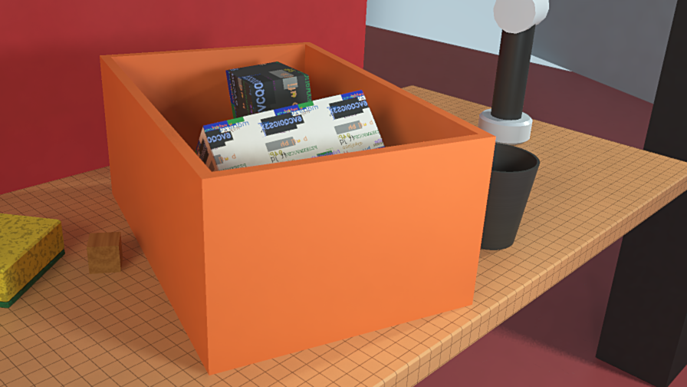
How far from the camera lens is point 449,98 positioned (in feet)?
4.346

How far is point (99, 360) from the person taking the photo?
0.586 meters

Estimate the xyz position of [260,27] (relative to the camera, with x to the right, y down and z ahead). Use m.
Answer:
(-0.145, -0.289, 1.255)

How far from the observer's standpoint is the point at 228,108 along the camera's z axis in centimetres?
89.7

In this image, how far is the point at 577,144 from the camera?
112.5 cm

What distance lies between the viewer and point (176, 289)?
0.634m

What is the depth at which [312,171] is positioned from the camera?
546 millimetres

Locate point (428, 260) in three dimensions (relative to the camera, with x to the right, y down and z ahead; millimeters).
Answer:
(76, 60, 640)

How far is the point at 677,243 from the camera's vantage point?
191.0 cm

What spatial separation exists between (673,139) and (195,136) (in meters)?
1.403

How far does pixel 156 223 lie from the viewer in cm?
66.8

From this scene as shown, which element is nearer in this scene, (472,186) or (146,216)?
(472,186)

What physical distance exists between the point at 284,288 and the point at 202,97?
376mm

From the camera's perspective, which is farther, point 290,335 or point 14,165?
point 14,165

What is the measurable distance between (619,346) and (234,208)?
186.9cm

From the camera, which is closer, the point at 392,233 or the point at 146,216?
the point at 392,233

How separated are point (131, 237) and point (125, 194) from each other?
5.1 centimetres

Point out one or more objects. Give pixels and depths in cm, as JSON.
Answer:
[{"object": "cube", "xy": [104, 253], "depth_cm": 70.1}]
